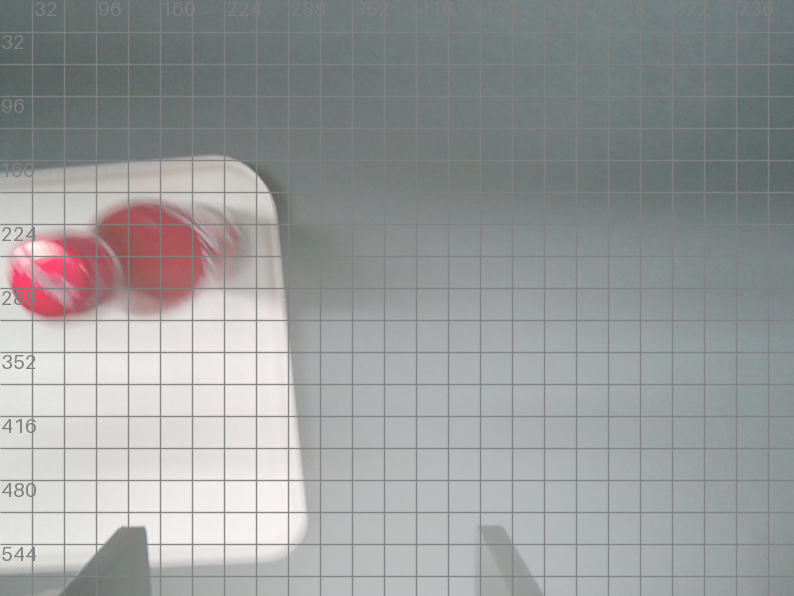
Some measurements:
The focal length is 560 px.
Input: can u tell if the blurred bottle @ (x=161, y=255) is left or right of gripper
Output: left
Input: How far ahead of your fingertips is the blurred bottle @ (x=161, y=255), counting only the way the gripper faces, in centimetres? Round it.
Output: roughly 6 centimetres
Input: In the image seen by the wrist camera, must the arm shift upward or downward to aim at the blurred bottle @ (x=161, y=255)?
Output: up
